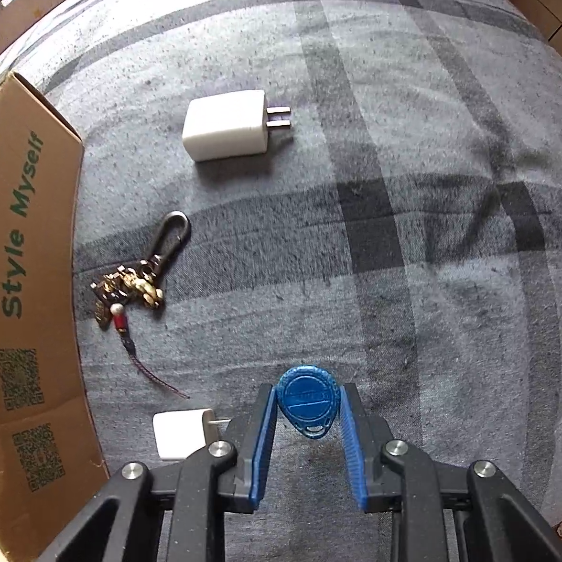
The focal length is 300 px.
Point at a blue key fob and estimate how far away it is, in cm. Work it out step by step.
Position in the image: (307, 389)
Edge pixels: (288, 420), (332, 376)
Apparent size = sqrt((332 - 288)^2 + (420 - 376)^2) = 62 px
Physical size: about 2.6 cm
Depth = focal length * physical size / apparent size = 300 * 2.6 / 62 = 12.6 cm
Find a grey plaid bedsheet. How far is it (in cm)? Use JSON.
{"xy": [445, 240], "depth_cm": 15.0}
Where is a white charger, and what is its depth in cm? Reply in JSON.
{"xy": [227, 124], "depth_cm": 13.9}
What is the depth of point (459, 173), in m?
0.15
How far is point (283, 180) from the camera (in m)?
0.16
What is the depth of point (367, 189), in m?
0.15
